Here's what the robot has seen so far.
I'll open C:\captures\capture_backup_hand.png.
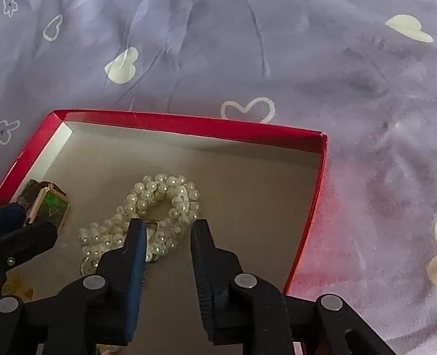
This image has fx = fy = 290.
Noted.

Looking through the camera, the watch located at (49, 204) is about 164 mm away.
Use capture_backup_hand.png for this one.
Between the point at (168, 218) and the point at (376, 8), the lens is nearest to the point at (168, 218).
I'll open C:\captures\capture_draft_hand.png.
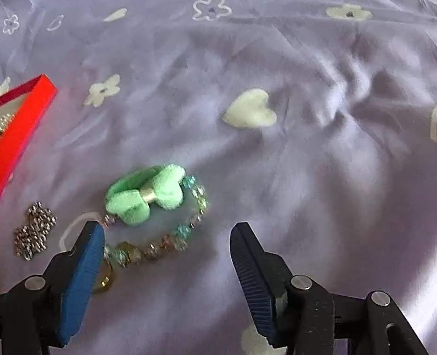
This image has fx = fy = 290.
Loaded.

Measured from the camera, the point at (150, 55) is 253 mm away.
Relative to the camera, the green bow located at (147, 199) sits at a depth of 151 mm.
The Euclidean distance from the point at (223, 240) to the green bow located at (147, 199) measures 46 mm.
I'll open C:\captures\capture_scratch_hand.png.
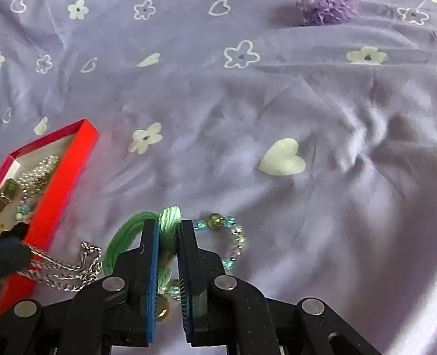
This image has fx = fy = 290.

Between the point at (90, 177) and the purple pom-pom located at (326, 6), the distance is 339 mm.
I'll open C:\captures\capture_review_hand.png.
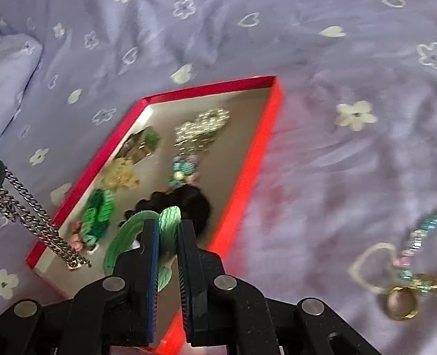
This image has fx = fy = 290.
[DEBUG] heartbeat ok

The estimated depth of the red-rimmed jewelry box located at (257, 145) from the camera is 251 mm.
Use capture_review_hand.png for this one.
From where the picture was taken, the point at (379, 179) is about 209 mm away.
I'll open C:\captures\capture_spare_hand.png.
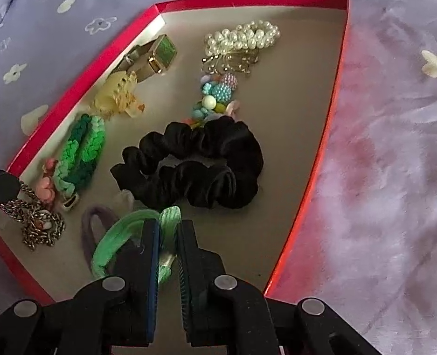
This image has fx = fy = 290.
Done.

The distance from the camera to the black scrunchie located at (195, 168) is 145 mm.
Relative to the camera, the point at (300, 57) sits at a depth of 196 mm.
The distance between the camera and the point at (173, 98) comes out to 213 mm.
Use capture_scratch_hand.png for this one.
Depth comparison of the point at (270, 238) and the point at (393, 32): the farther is the point at (393, 32).
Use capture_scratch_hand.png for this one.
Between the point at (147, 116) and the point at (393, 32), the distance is 305 mm.
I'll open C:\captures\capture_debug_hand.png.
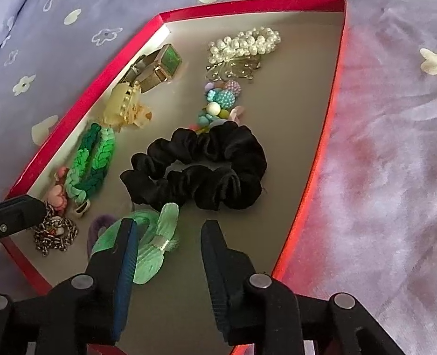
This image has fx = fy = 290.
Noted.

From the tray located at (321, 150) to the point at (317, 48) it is 117 mm.
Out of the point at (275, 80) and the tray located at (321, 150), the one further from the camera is the point at (275, 80).
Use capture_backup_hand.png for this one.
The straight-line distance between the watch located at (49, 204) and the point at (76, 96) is 119 mm.
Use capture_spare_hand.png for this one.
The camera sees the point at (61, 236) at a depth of 168 mm.
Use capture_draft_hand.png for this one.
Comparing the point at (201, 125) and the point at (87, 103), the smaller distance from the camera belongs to the point at (201, 125).
